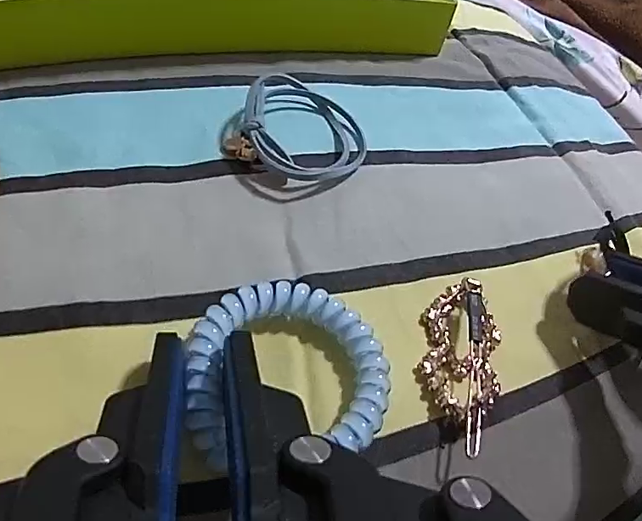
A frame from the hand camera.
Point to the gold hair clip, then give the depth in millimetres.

(459, 364), 150 millimeters

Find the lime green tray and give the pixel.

(166, 29)

